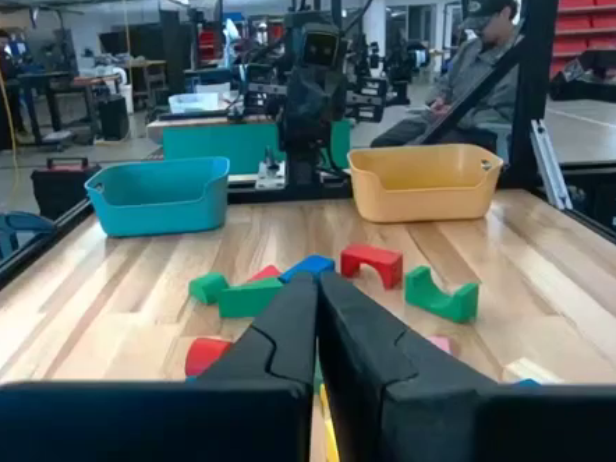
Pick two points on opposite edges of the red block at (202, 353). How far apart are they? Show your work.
True size: about 3.4 cm
Edges: (185, 370), (216, 340)
Size in pixels = sqrt((216 - 185)^2 + (370 - 340)^2) = 43 px
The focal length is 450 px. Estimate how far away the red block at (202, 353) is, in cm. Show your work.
Depth = focal length * true size / size in pixels = 450 * 3.4 / 43 = 35.6 cm
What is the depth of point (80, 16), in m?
4.271
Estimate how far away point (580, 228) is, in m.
0.575
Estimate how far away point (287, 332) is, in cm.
7.2
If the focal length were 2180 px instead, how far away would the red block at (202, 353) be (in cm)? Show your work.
Depth = focal length * true size / size in pixels = 2180 * 3.4 / 43 = 172.4 cm
